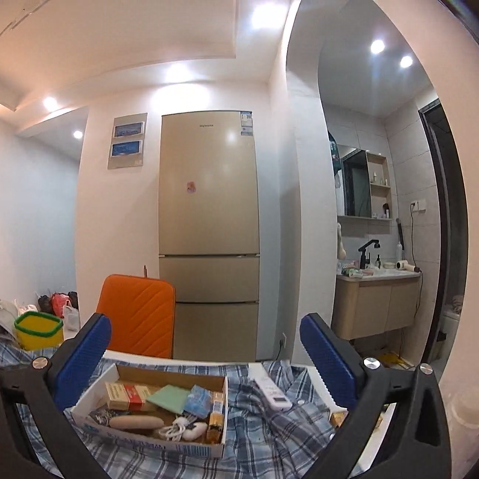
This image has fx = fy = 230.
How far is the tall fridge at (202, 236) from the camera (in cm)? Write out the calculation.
Physical size ≈ 51.1 cm
Edges: (158, 236), (258, 236)
Size in pixels = 258 − 158 = 100 px
Depth = focal length × physical size ÷ size in pixels = 230 × 51.1 ÷ 100 = 117.5 cm
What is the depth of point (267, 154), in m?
1.611
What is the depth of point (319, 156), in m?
1.158
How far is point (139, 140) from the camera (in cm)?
166.0
